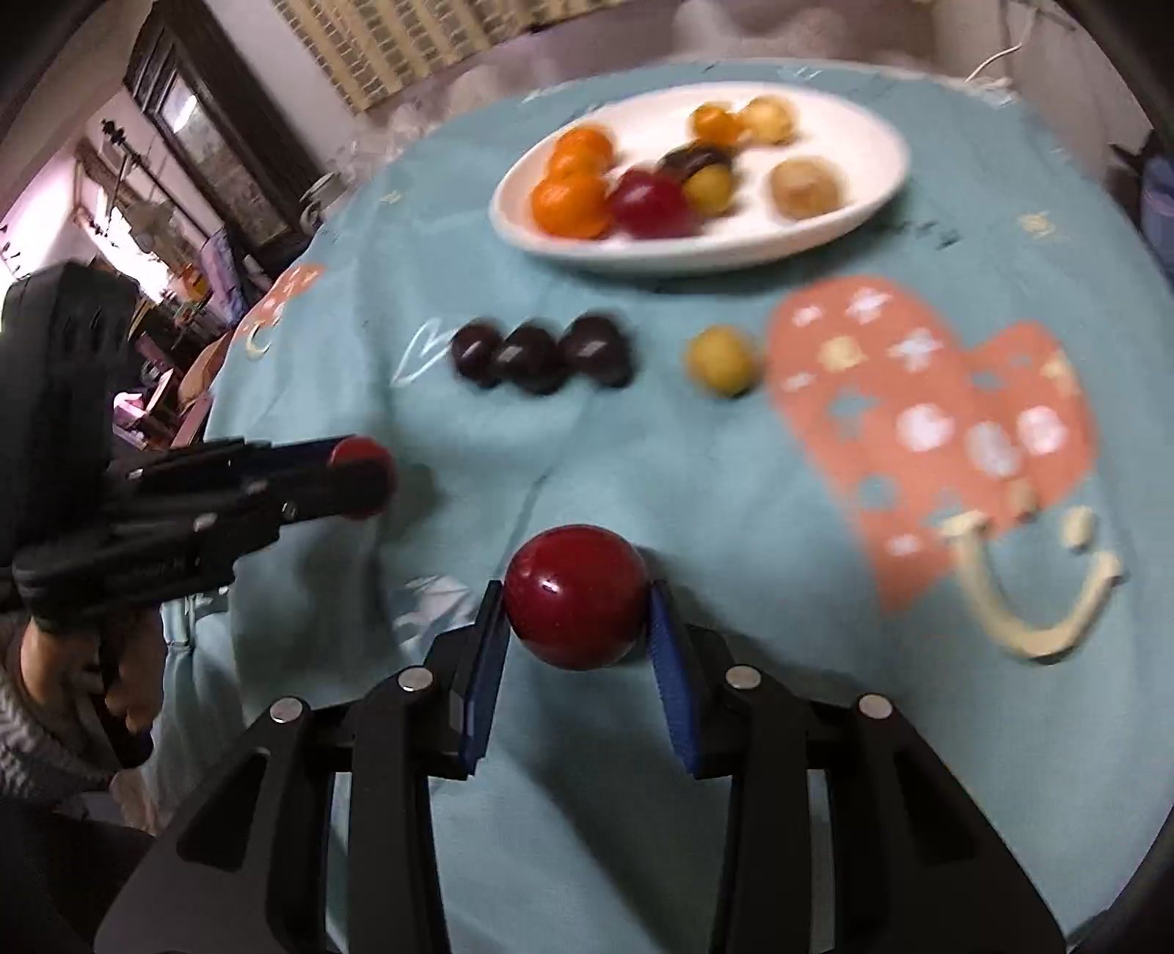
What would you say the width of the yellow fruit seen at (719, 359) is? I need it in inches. around 1.0 inches
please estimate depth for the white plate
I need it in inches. around 10.6 inches
